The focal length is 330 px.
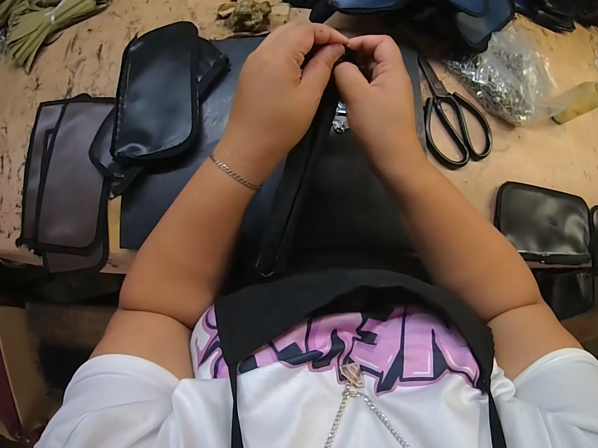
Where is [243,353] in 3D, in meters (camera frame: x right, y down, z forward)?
(-0.041, 0.090, 0.217)

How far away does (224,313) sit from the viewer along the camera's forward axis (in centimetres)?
25.5

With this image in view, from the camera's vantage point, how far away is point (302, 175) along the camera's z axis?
27.9cm

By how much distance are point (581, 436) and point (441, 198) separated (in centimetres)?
22.5

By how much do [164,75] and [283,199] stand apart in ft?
0.925

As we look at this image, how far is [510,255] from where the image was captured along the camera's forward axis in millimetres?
275

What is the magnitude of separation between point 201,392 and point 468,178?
1.389ft

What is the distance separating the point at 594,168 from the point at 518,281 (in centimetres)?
40.6

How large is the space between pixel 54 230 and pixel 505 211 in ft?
2.117

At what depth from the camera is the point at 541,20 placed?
0.426 metres

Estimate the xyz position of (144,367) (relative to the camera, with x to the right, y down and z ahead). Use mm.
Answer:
(-115, 100, 201)

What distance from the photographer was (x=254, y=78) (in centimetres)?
23.2

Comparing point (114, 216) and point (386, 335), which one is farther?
point (114, 216)

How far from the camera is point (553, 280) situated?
627 mm

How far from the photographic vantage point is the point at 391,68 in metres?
0.258

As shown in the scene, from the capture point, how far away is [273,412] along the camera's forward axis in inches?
7.09

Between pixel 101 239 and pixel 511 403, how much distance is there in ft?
1.641

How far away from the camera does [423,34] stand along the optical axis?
430 millimetres

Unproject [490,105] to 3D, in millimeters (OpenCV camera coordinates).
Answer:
(285, -187, 415)
